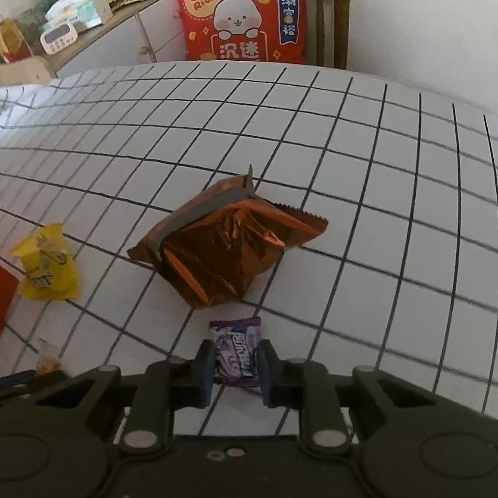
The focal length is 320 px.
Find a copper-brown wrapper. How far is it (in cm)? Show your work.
Pixel: (211, 247)
Edges: (194, 197), (257, 275)
Size in the image = sqrt((257 - 194)**2 + (275 - 197)**2) = 100 px
Real size ~ 5.7 cm
Depth = focal length * real size / size in the image = 320 * 5.7 / 100 = 18.2 cm
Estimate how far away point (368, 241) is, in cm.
19.6
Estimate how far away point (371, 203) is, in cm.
21.0
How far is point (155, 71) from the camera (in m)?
0.362
